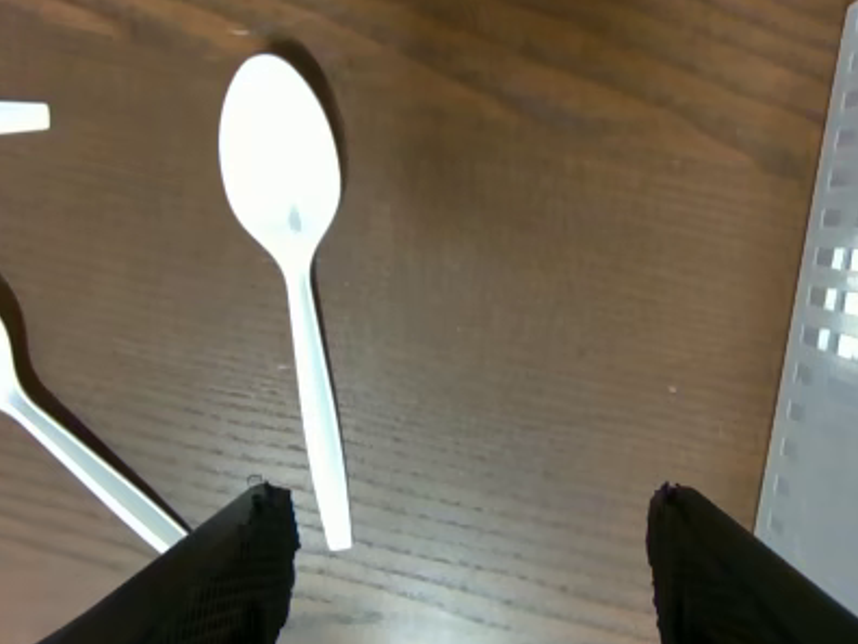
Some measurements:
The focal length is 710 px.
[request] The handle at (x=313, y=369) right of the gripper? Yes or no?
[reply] No
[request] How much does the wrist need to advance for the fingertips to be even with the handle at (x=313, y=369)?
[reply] 13.3cm
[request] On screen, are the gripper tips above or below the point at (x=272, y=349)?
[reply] Below
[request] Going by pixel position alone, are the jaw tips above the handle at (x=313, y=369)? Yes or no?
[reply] No
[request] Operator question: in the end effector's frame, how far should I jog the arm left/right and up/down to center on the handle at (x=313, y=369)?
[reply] 5.2cm to the left, 6.4cm down
